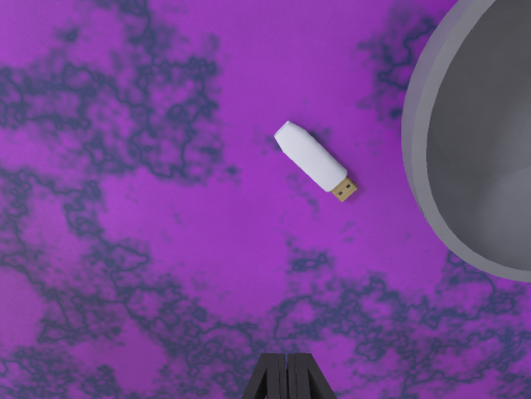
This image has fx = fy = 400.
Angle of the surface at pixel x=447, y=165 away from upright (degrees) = 40
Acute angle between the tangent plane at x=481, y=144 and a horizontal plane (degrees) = 0
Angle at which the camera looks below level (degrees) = 66
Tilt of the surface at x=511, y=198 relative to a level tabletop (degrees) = 56
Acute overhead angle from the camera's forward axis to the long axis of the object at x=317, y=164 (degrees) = 43
